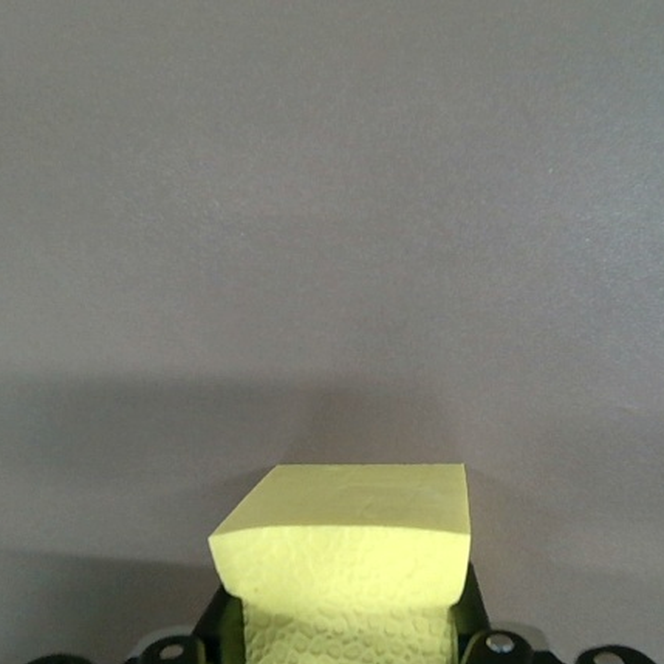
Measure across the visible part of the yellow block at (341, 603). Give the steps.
True size ≈ 4.5 cm
Edges: (245, 603), (451, 603)
Size in the image = 451 - 245 = 206 px
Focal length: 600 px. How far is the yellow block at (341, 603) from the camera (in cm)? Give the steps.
Depth = focal length × true size / size in the image = 600 × 4.5 / 206 = 13.1 cm
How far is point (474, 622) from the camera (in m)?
0.125
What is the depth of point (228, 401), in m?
0.195
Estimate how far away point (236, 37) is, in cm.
18.6
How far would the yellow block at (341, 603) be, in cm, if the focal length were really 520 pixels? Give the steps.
Depth = focal length × true size / size in the image = 520 × 4.5 / 206 = 11.4 cm
